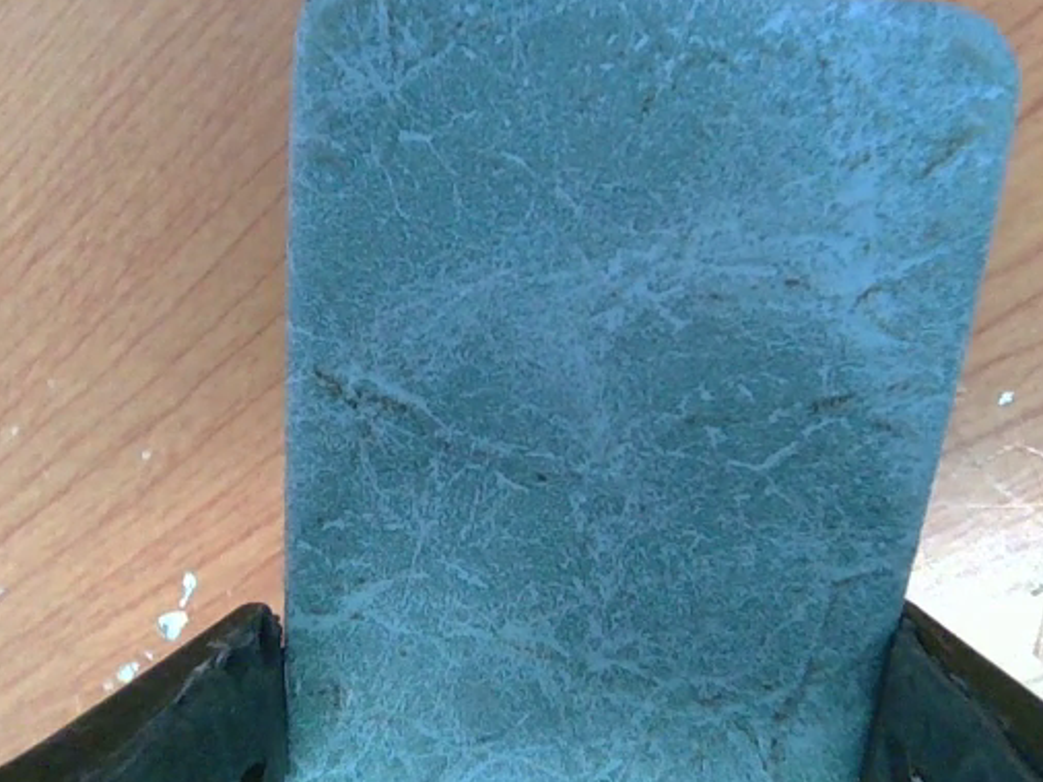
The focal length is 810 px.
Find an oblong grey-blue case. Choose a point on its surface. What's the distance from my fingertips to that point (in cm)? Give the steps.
Where the fingertips would meet: at (572, 636), depth ~ 9.6 cm
Oblong grey-blue case: at (635, 386), depth ~ 7.8 cm
Forward = object depth - fingertip depth = 7.8 - 9.6 = -1.8 cm
Right of the fingertips ~ 0.6 cm
Down from the fingertips ~ -3.0 cm
Distance = sqrt(forward**2 + right**2 + down**2) = sqrt((-1.8)**2 + 0.6**2 + (-3.0)**2) = 3.5 cm
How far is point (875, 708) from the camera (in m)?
0.086
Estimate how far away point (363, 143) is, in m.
0.074
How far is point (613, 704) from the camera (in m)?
0.086
